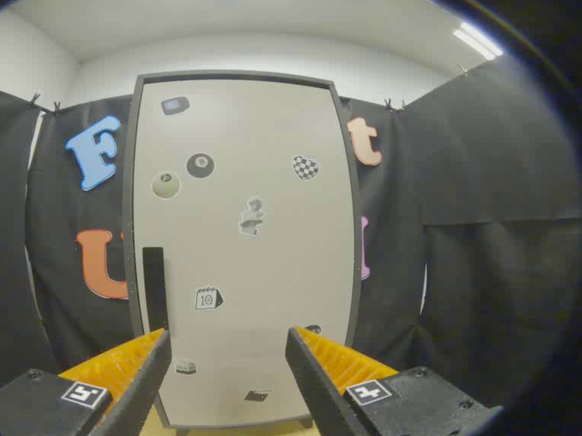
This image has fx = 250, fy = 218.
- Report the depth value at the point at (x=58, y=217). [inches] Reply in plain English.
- Roughly 28.4 in.
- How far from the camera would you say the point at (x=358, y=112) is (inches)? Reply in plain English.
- About 43.0 in from the camera.
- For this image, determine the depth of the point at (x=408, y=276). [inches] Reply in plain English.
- I'd say 41.4 in.
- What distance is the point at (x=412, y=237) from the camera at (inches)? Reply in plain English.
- It's 41.4 in away.
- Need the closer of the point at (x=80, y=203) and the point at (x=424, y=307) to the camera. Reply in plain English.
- The nearer one is the point at (x=80, y=203).
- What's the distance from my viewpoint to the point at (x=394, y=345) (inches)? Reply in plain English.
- Close to 40.8 in.
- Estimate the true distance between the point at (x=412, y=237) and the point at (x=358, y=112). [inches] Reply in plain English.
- The distance is about 27.7 in.
